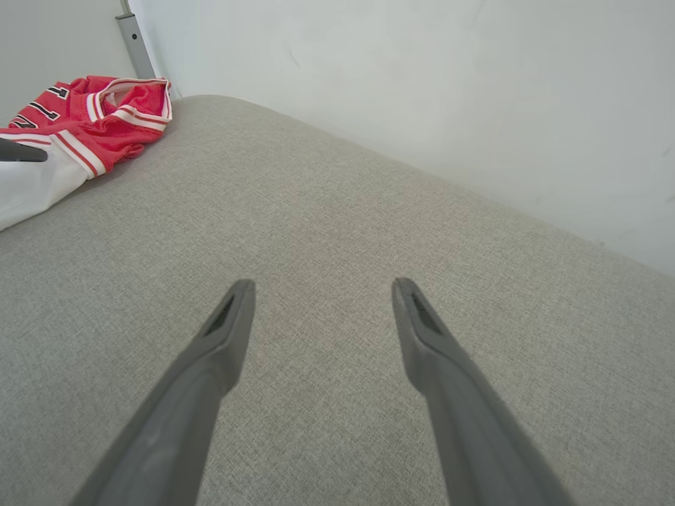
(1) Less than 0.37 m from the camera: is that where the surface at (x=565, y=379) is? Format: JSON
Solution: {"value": true}
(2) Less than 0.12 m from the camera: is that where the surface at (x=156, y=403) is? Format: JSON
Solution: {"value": true}
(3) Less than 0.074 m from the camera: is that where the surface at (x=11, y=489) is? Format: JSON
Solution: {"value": false}
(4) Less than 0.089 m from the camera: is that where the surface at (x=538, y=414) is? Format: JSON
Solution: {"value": false}
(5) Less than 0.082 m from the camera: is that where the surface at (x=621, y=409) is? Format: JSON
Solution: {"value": false}
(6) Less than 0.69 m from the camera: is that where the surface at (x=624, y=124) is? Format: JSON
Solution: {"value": true}
